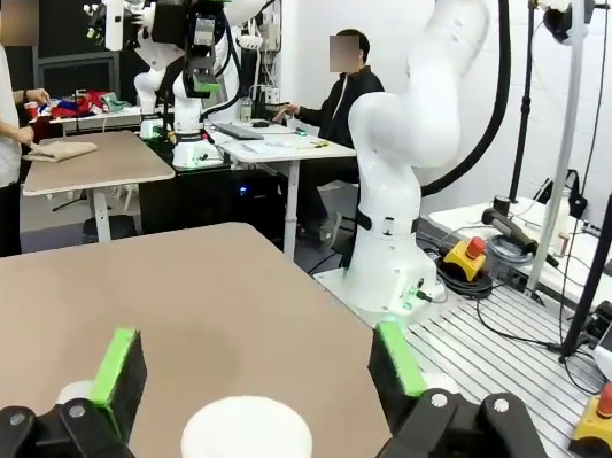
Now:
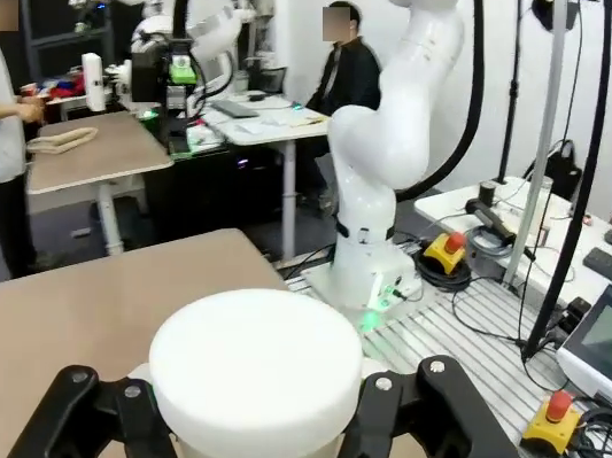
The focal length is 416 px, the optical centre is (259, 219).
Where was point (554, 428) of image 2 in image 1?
[607, 424]
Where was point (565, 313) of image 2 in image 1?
[594, 316]
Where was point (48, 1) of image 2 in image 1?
[57, 21]
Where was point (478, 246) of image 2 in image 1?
[498, 253]
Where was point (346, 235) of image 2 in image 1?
[367, 227]
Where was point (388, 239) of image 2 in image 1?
[413, 233]
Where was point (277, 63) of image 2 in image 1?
[280, 99]
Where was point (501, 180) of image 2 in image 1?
[512, 199]
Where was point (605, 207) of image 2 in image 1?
hidden
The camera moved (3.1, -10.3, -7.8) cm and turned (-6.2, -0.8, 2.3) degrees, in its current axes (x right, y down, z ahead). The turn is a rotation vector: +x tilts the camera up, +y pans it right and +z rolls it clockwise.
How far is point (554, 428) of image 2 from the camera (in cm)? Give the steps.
Same point in image 1: (607, 424)
Lens distortion: too large to triangulate
Estimated depth ~ 46.4 cm
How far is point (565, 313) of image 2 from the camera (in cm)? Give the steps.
Same point in image 1: (594, 316)
Lens distortion: too large to triangulate
Estimated depth ~ 70.9 cm
